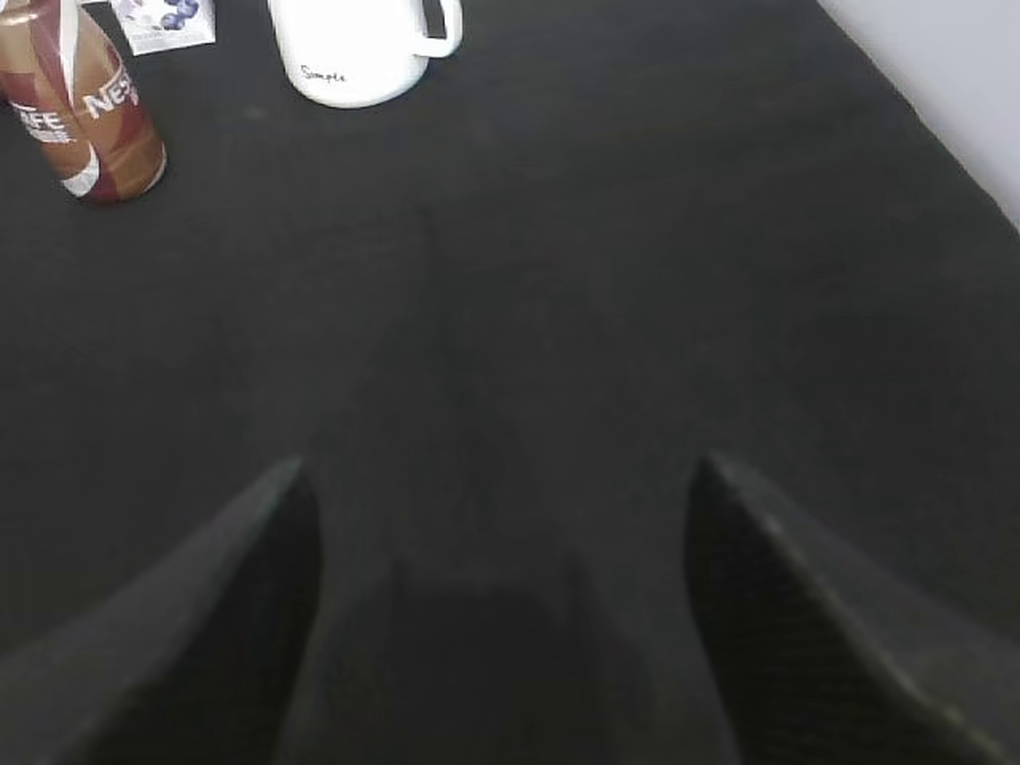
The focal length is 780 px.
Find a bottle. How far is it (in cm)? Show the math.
Position in the image: (66, 80)
Edges: (26, 126), (122, 63)
Size in the image = √((122 − 26)² + (126 − 63)²) = 115 px
Real size ≈ 5.3 cm
Distance = focal length × real size / size in the image = 780 × 5.3 / 115 = 35.9 cm
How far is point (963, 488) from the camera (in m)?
0.29
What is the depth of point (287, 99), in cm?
44.6
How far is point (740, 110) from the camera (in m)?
0.41
